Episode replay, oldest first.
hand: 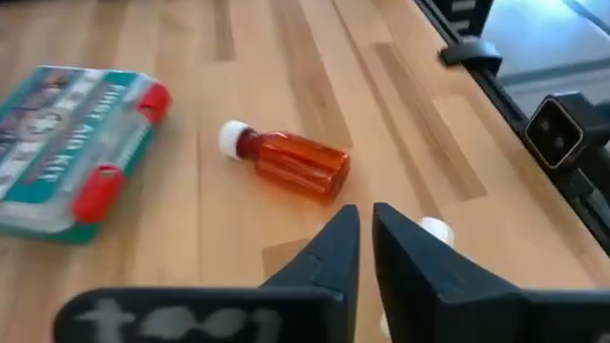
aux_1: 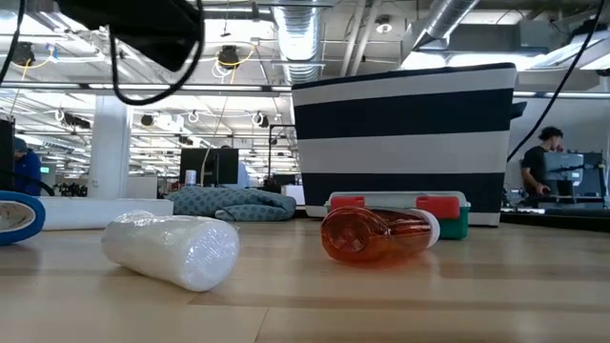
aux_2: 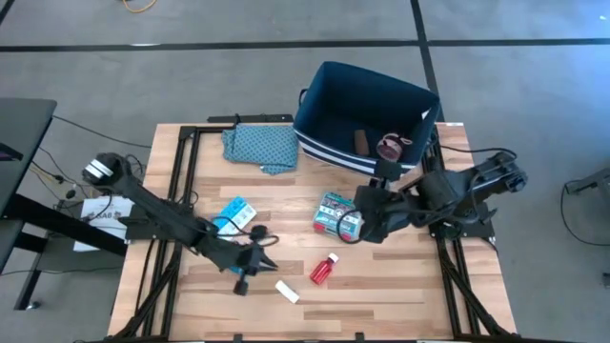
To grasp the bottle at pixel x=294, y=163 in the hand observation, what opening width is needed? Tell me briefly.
Width-wise, the bottle at pixel x=294, y=163 in the hand observation comes in at 0.040 metres.

